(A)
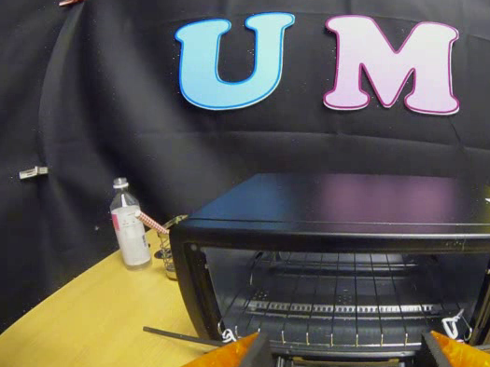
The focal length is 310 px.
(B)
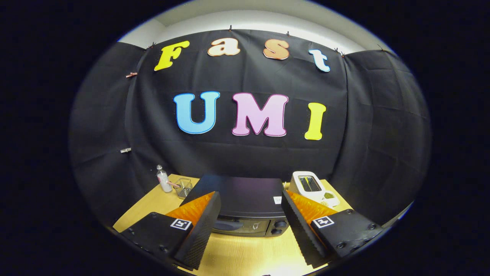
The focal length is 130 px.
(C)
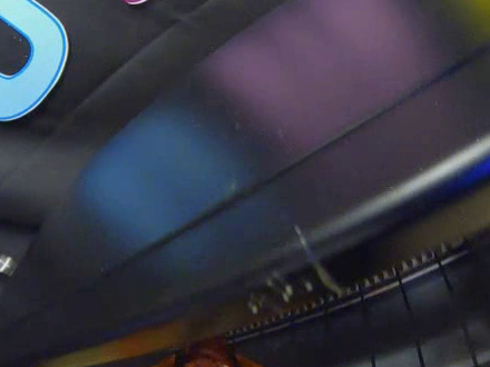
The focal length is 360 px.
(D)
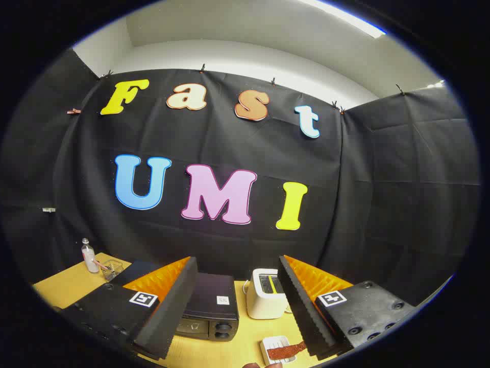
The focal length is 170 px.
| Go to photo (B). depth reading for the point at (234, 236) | 35.3 centimeters. |
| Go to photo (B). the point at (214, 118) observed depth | 77.5 centimeters. |
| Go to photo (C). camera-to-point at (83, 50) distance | 56.2 centimeters. |
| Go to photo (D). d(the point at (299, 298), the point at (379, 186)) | 110.3 centimeters. |
